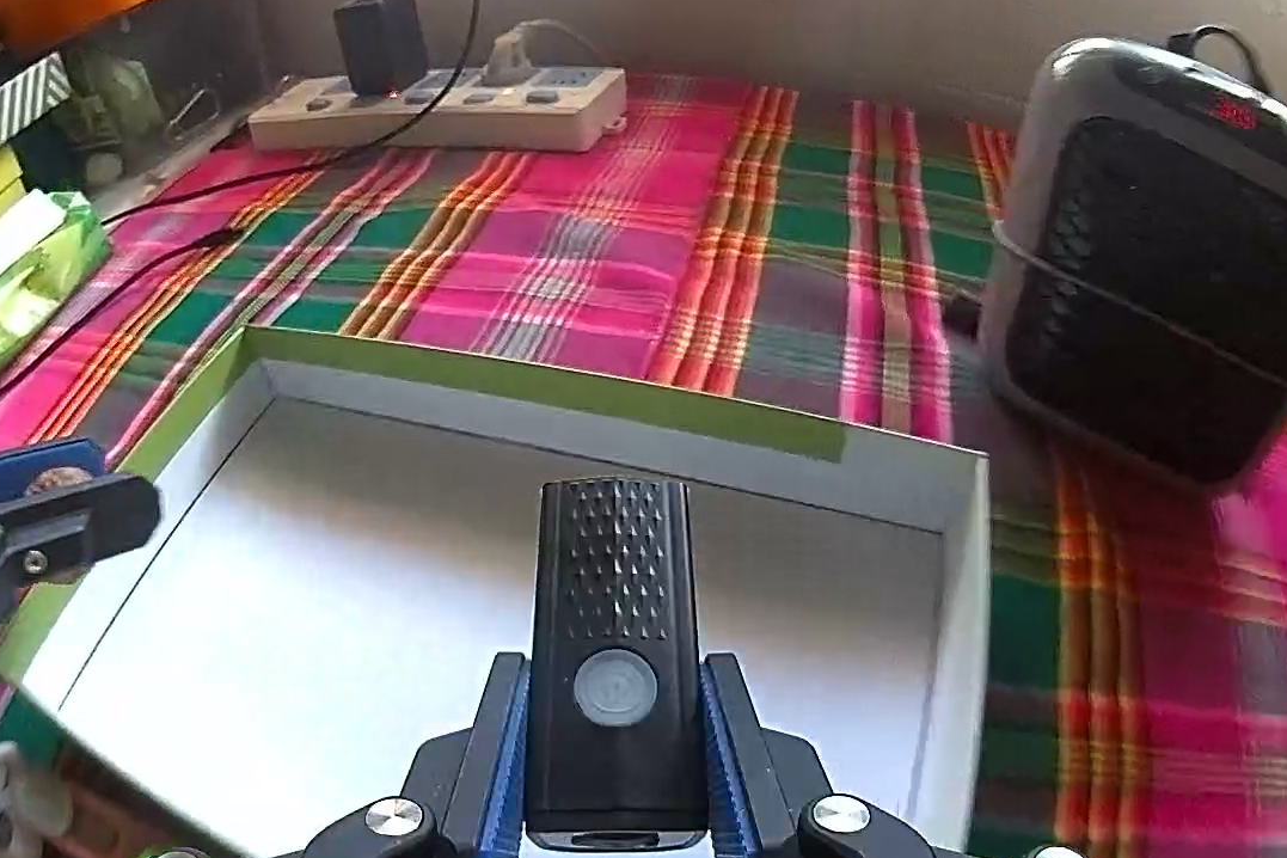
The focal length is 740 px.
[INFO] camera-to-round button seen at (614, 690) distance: 10.9 cm
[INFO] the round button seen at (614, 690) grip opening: 1.3 cm
